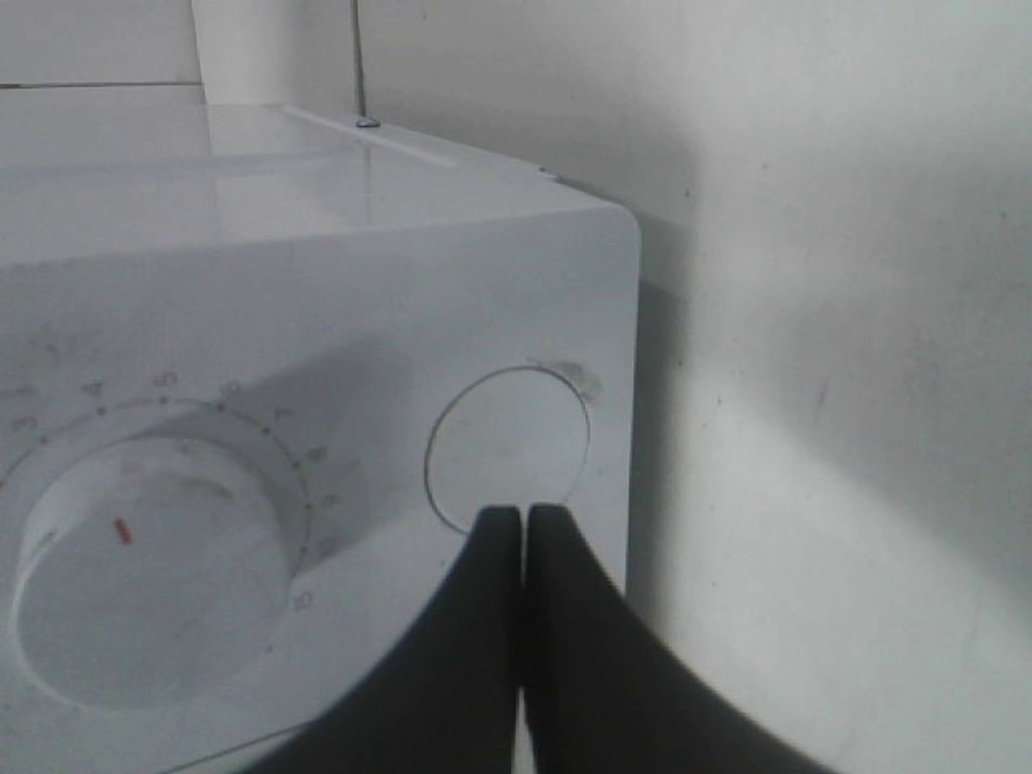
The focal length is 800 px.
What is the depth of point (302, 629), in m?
0.150
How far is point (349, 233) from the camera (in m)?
0.134
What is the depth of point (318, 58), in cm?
44.6
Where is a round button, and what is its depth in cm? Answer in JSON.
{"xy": [508, 437], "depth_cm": 15.7}
